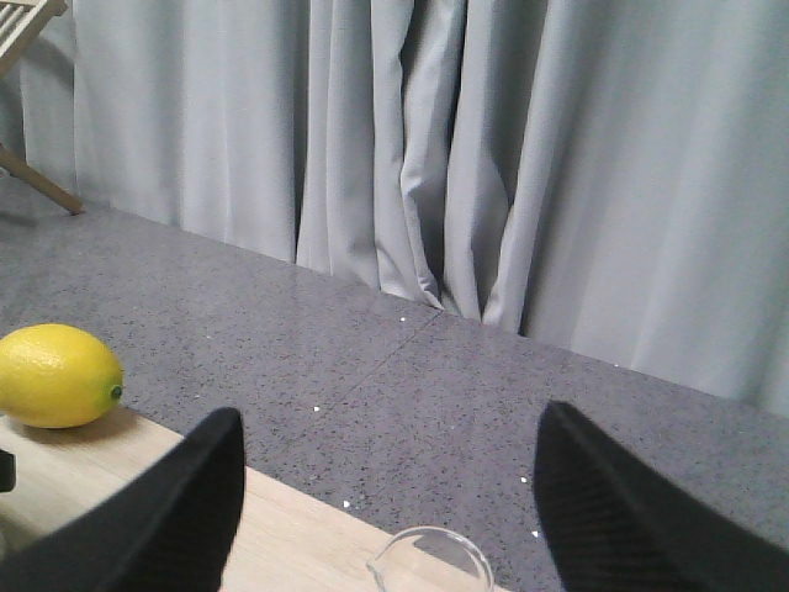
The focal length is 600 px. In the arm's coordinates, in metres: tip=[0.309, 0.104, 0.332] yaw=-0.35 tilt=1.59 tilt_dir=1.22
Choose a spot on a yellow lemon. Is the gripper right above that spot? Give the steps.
Yellow lemon: pixel (62, 379)
Where the gripper would land: below the image
Gap right in the image ≈ -0.190 m
Gap up in the image ≈ 0.224 m
Image right, in the arm's axes = (cos(yaw), sin(yaw)) = (cos(-0.35), sin(-0.35)) = (0.939, -0.343)
Image up, in the arm's axes = (-sin(yaw), cos(yaw)) = (0.343, 0.939)
Move = gap right × image right + gap up × image up = -0.190 × (0.939, -0.343) + 0.224 × (0.343, 0.939) = (-0.102, 0.276) m
New position = tip + move = (0.309, 0.104) + (-0.102, 0.276) = (0.207, 0.380) m
Distance to move = √((-0.102)² + 0.276²) = 0.294 m
Lined up (within 0.02 m)? 0.294 ≥ 0.02, so no
